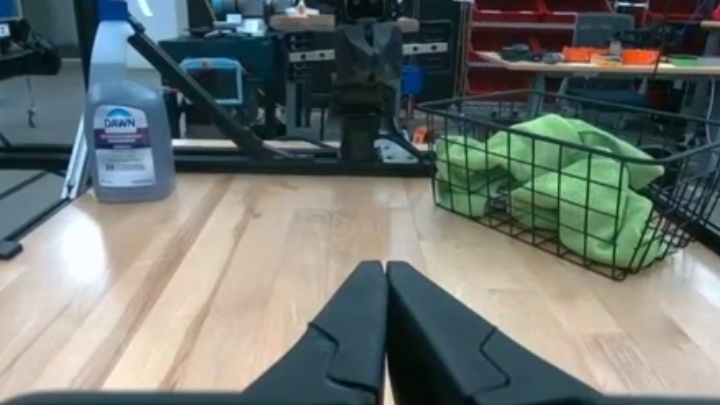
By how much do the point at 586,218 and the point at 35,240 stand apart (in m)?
0.548

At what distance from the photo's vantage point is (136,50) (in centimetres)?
62.1

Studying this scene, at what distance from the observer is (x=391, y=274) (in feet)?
0.321

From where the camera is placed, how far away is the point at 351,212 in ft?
2.042

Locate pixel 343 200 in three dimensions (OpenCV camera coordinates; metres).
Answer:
(-0.021, -0.002, 0.655)

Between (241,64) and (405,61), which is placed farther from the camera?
(241,64)

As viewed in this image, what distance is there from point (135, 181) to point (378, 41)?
32.8 cm

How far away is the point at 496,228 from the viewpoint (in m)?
0.592

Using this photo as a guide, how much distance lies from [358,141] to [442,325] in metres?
0.676

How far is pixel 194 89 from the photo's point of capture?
70.3cm

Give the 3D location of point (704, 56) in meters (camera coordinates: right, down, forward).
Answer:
(2.154, -0.916, 3.378)

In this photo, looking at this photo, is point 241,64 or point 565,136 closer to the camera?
point 565,136

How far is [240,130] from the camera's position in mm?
728

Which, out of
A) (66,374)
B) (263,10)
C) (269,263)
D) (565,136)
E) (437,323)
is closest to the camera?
(437,323)

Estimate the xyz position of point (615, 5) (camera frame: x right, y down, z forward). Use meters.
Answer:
(1.764, -1.362, 3.701)

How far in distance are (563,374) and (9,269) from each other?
54.0 cm

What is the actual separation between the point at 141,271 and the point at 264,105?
225.8cm

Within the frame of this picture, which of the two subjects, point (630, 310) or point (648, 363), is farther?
point (630, 310)

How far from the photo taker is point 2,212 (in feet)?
2.010

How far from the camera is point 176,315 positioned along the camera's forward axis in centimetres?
41.8

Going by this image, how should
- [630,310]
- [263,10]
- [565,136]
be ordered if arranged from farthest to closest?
[263,10] → [565,136] → [630,310]

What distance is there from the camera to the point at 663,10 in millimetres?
3662

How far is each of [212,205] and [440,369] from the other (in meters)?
0.595
